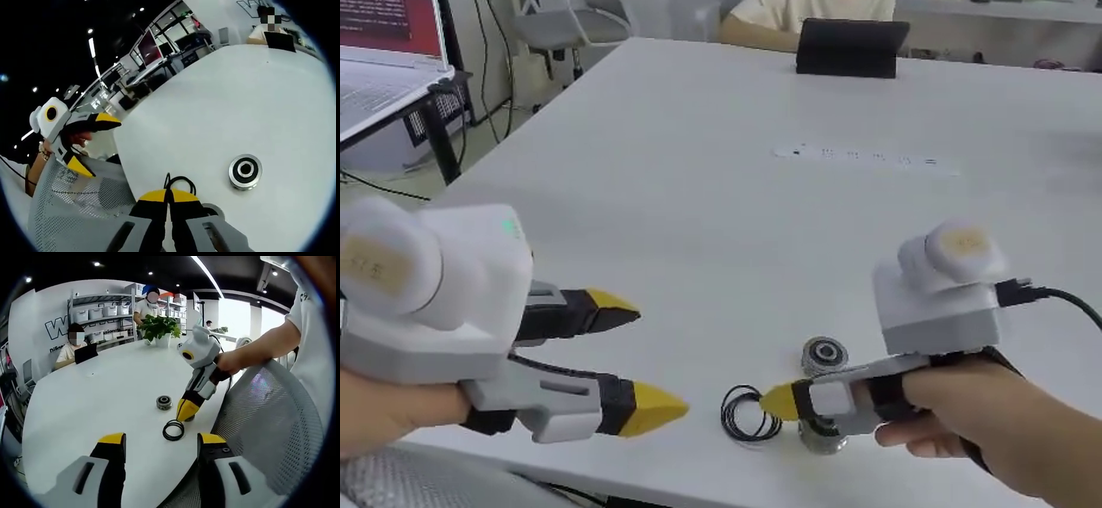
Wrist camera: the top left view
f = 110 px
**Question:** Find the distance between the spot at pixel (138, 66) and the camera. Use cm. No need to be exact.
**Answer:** 434 cm

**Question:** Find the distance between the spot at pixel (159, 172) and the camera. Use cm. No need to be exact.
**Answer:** 19 cm

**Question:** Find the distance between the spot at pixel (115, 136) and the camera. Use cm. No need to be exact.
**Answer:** 43 cm

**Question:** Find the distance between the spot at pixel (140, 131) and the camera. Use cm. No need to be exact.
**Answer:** 33 cm

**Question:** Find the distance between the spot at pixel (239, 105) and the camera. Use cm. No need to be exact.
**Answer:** 19 cm

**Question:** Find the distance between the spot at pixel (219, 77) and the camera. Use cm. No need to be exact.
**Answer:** 31 cm

